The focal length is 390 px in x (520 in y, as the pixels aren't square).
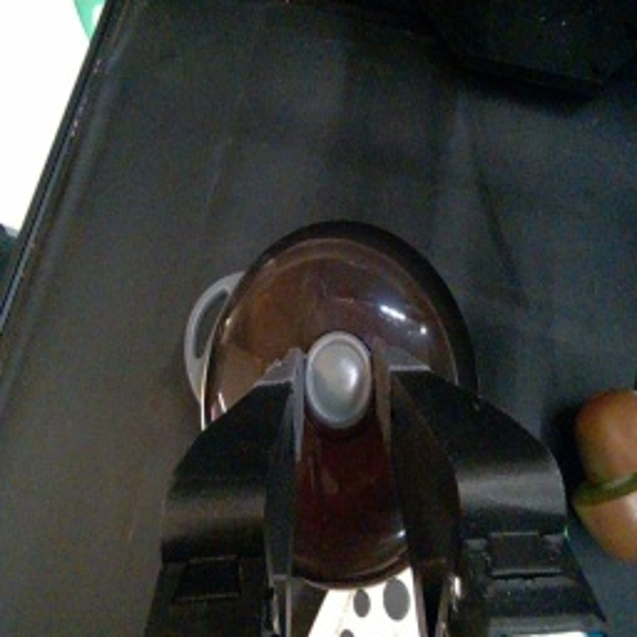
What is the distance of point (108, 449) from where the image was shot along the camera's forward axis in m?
0.219

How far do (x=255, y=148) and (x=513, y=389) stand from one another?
20.9 centimetres

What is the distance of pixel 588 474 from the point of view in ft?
0.696

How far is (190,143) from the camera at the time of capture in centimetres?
28.0

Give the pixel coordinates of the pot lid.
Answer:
(337,307)

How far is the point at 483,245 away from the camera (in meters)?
0.259

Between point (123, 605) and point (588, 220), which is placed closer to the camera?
point (123, 605)

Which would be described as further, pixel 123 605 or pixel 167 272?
pixel 167 272

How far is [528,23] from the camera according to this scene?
0.302 metres

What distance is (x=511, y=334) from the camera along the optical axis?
241mm

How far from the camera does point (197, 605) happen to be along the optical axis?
0.222ft

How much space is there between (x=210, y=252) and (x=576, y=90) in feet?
0.945

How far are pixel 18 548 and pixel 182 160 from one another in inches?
7.82

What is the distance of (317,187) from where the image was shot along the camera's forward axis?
270 millimetres

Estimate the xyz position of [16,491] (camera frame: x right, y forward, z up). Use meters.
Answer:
(-0.165, 0.211, -0.070)

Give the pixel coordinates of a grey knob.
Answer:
(339, 381)

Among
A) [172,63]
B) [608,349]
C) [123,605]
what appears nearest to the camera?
[123,605]

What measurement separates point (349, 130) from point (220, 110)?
9.7 cm

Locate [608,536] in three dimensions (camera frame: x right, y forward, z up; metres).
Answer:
(0.149, 0.198, -0.083)
